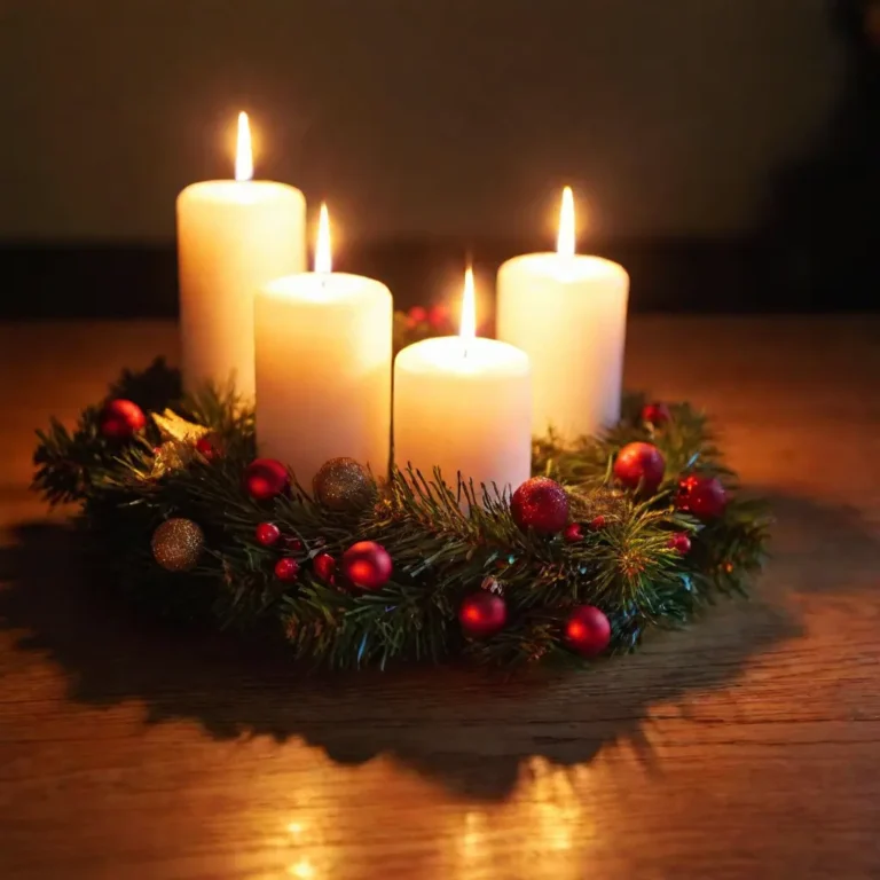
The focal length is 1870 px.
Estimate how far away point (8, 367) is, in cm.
141.6
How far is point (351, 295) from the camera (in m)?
0.97
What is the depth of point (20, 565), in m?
1.03
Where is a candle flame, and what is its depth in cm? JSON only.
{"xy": [468, 308], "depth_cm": 98.8}
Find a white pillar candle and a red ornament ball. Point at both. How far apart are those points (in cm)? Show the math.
White pillar candle: at (233, 267), depth ~ 108.2 cm
Red ornament ball: at (540, 505), depth ~ 91.4 cm
Offset in the image plane ~ 21.4 cm
Depth offset = 108.2 - 91.4 = 16.8 cm
Straight-line distance = sqrt(offset in the image plane**2 + depth offset**2) = sqrt(21.4**2 + 16.8**2) = 27.2 cm
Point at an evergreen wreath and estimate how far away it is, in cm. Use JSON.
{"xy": [407, 534], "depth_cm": 93.1}
